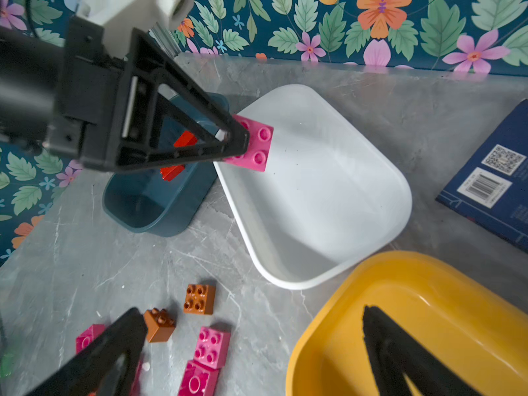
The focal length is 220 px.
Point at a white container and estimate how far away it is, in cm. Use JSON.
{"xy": [320, 211], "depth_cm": 28.8}
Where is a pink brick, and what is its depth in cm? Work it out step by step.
Position in the image: (212, 347)
Opposite edges: (196, 344), (227, 352)
Size in the image = sqrt((227 - 196)^2 + (352 - 344)^2) = 32 px
Physical size: about 3.6 cm
Distance from the camera = focal length * physical size / size in the image = 220 * 3.6 / 32 = 24.8 cm
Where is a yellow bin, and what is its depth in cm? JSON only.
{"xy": [487, 341], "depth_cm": 18.1}
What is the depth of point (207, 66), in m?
0.580
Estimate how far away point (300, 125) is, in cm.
34.9
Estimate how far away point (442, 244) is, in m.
0.227
